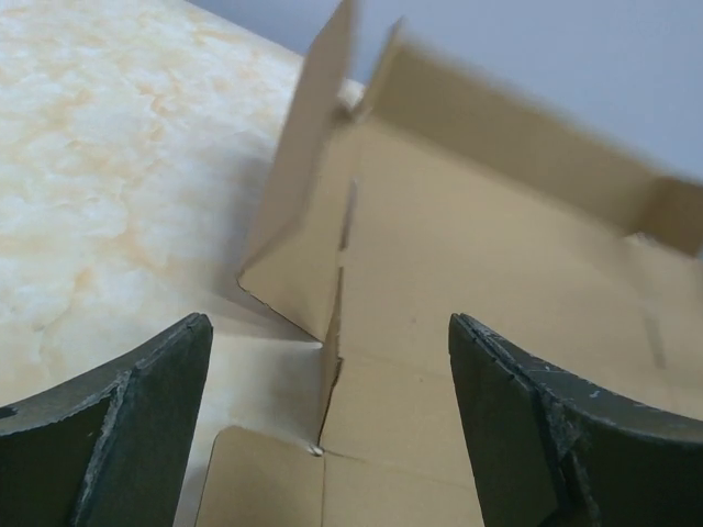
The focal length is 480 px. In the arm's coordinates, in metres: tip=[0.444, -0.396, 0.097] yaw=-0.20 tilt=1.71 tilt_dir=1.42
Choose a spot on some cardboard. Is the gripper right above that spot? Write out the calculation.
Cardboard: pixel (502, 205)
Spot straight below the gripper: (265, 444)
Error right in the picture ≈ 0.167 m
Error up in the picture ≈ 0.219 m
Picture right, in the arm's axes = (cos(yaw), sin(yaw)) = (cos(-0.20), sin(-0.20)) = (0.980, -0.199)
Picture up, in the arm's axes = (-sin(yaw), cos(yaw)) = (0.199, 0.980)
Move = error right × picture right + error up × picture up = 0.167 × (0.980, -0.199) + 0.219 × (0.199, 0.980) = (0.207, 0.181) m
Target = tip + move = (0.444, -0.396) + (0.207, 0.181) = (0.651, -0.215) m
Length of the move = √(0.207² + 0.181²) = 0.275 m
Lined up (within 0.02 m)? 0.275 ≥ 0.02, so no
